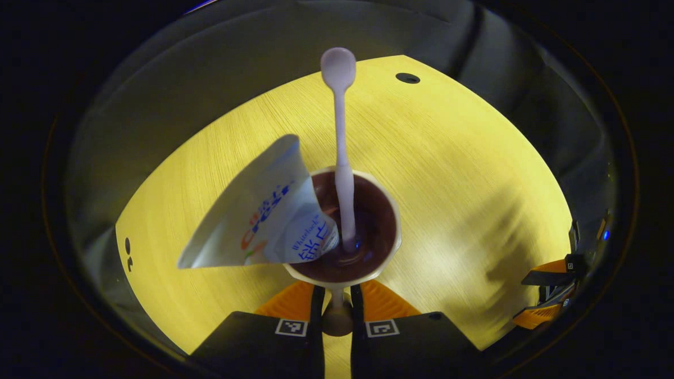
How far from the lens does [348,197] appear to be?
10.7cm

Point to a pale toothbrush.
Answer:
(340, 132)

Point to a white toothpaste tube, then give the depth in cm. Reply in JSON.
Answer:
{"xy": [260, 212], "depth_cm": 5.6}

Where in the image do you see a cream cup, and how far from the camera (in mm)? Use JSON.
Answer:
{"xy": [394, 212], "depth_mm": 101}

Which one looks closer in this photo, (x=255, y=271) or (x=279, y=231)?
(x=279, y=231)

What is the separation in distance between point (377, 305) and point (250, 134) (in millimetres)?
322

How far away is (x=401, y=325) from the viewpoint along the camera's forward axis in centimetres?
5.8

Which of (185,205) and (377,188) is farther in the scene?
(185,205)

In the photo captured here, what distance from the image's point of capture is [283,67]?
0.871ft

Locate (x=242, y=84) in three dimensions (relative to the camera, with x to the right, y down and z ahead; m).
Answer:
(-0.177, -0.224, 0.252)

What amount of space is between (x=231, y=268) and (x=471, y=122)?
0.49 m

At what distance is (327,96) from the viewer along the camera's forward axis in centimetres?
29.8

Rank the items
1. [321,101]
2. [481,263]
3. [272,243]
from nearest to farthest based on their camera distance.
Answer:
[272,243], [481,263], [321,101]

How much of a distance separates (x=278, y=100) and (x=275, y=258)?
34.3 cm

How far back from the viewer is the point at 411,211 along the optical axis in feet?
0.68

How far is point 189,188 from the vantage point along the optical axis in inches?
9.94

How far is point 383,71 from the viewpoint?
1.064ft

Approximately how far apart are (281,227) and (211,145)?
329mm

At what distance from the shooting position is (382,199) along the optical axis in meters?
0.11

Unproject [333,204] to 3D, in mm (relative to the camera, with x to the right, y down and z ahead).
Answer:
(-2, 11, 124)
